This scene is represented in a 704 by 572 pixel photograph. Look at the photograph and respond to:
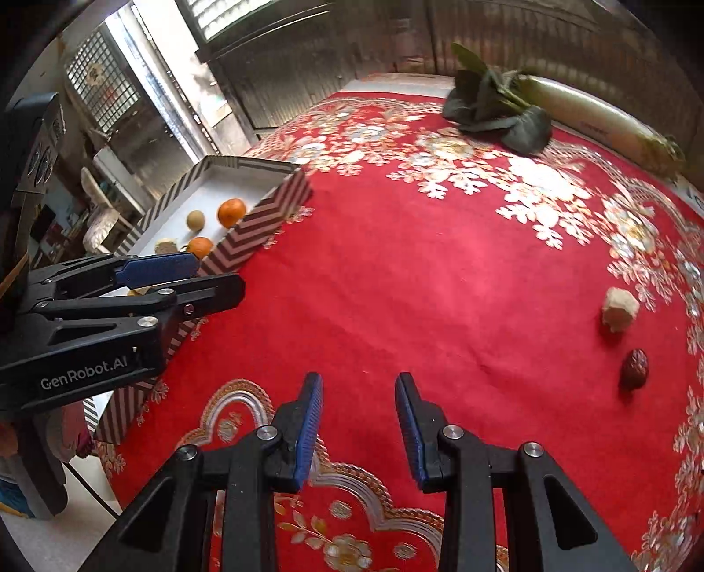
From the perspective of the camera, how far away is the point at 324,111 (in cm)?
35.8

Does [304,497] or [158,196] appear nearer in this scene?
[304,497]

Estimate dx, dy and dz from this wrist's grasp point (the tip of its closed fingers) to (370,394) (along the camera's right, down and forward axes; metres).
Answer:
(0.008, 0.011, 0.023)

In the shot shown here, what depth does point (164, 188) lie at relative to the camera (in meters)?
1.72

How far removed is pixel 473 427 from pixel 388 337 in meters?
0.07

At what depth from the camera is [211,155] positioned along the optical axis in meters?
0.31

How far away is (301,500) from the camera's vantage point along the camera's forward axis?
0.13 m

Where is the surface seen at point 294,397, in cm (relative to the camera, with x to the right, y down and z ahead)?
(-3.7, 5.3, 16.2)

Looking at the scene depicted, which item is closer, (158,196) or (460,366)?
(460,366)

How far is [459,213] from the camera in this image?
0.20 metres

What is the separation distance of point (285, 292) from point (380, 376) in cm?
9.6

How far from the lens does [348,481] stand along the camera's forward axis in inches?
5.13

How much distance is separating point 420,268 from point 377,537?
17.3cm

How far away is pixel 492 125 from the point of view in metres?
0.22

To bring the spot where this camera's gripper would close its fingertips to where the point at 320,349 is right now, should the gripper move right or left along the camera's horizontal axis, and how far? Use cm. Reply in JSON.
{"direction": "left", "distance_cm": 2.2}

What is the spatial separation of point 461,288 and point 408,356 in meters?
0.06

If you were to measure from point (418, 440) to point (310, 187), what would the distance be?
9.34 inches

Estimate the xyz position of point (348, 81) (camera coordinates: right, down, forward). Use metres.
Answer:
(-0.014, -0.635, 0.545)

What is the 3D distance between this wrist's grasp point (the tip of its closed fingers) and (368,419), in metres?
0.03

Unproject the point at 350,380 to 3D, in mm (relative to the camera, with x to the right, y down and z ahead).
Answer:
(-2, 40, 159)

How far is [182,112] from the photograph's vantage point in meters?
1.15

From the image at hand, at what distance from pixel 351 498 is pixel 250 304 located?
15.7cm

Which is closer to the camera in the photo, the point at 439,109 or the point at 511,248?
the point at 511,248

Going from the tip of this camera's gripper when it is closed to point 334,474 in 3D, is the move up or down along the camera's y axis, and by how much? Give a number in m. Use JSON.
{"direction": "down", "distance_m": 0.055}

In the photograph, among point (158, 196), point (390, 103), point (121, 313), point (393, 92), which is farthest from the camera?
point (158, 196)

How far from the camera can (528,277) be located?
0.16 metres

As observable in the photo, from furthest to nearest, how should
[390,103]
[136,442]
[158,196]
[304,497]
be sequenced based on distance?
1. [158,196]
2. [390,103]
3. [136,442]
4. [304,497]
